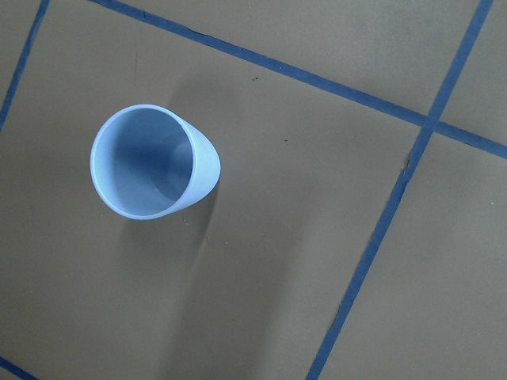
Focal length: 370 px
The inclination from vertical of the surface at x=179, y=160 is 75 deg.
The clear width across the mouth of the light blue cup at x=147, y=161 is 0.074m.
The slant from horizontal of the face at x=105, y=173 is 87 deg.
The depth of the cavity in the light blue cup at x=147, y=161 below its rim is 0.097m.
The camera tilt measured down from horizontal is 80 deg.
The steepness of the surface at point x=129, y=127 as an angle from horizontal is 86 deg.
